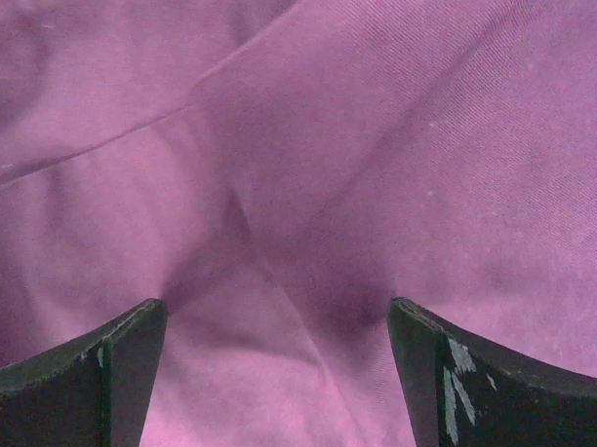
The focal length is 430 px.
<question>The fabric at (x=272, y=163) is how far from the camera, in meters? No need to be exact. Number only.</question>
<answer>0.14</answer>
<question>does the gripper's pointing line pass within 0.02 m of the fabric at (x=272, y=163)
Return a boolean.</question>
<answer>false</answer>
